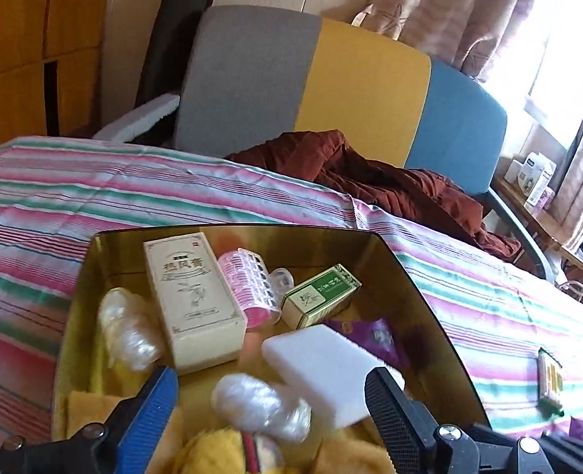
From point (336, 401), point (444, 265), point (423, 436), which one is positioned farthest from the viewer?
point (444, 265)

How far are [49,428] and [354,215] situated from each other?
1.392ft

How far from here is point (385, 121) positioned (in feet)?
2.921

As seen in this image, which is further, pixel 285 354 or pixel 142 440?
pixel 285 354

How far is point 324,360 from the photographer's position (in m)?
0.189

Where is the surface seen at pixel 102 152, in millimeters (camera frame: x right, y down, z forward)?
(-319, -161, 439)

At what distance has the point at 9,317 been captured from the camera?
177 mm

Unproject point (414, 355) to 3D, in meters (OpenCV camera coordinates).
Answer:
(0.114, 0.103, 0.245)

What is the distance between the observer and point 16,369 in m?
0.147

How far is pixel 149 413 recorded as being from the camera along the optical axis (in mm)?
77

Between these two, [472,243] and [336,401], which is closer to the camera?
[336,401]

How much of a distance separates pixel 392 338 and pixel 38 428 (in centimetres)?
28.9

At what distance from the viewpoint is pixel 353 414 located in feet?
0.488

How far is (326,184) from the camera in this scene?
566mm

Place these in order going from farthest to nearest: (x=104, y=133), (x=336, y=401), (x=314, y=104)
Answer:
(x=314, y=104) > (x=104, y=133) > (x=336, y=401)

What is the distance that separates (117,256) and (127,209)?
120 mm

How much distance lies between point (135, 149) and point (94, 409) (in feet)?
1.466

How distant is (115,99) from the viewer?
1.090 metres

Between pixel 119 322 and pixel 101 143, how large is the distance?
1.437 feet

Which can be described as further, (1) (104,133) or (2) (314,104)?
(2) (314,104)

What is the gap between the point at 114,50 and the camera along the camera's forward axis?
96.2cm

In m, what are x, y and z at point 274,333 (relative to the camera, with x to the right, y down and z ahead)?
(-0.014, 0.080, 0.245)

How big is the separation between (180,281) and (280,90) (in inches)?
32.39
